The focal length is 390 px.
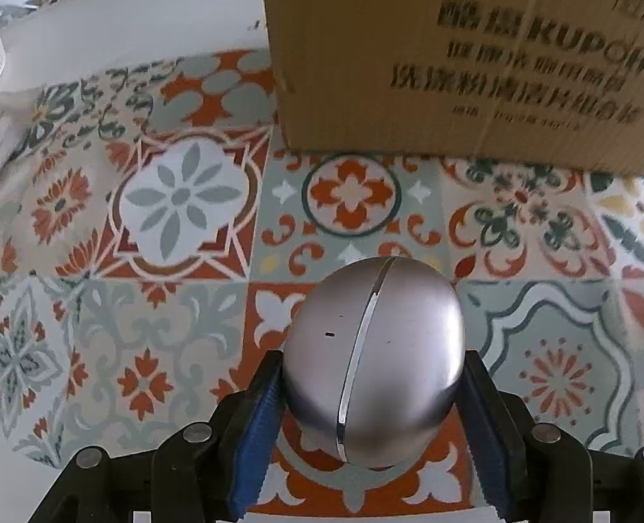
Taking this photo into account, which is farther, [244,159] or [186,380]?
[244,159]

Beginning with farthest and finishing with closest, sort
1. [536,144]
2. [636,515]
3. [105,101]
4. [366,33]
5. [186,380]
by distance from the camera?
[105,101] > [536,144] > [186,380] > [366,33] > [636,515]

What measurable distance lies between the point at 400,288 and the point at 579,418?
4.45 inches

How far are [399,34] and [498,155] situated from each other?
0.308ft

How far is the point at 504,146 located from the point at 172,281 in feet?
0.598

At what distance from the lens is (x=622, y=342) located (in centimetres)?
14.6

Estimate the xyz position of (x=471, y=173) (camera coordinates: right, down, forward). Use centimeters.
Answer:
(8.0, -4.8, 19.5)

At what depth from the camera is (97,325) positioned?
168 millimetres

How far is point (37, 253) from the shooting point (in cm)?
19.1

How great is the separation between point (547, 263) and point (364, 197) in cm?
9.8

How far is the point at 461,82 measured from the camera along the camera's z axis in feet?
0.492

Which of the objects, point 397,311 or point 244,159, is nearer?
point 397,311

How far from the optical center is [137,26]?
310 mm

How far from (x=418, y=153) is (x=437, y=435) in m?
0.140

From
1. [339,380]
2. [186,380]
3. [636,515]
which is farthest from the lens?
[186,380]

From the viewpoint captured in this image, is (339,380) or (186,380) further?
(186,380)

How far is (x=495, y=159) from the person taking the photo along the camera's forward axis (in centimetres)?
19.5

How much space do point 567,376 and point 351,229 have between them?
4.82 inches

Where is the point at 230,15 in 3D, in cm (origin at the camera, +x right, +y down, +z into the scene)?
(-9.1, -22.3, 29.7)

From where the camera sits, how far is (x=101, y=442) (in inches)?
5.62

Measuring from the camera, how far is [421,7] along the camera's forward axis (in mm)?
119

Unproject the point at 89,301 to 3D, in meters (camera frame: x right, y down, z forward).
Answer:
(-0.121, 0.020, 0.175)

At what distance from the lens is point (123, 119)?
237mm
